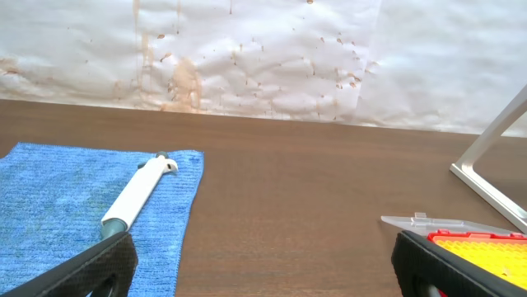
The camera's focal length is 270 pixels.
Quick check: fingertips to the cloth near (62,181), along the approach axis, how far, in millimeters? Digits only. 216
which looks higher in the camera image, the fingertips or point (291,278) the fingertips
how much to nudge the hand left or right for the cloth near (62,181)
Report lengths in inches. left by 11
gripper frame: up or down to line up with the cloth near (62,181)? down
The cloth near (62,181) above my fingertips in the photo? yes
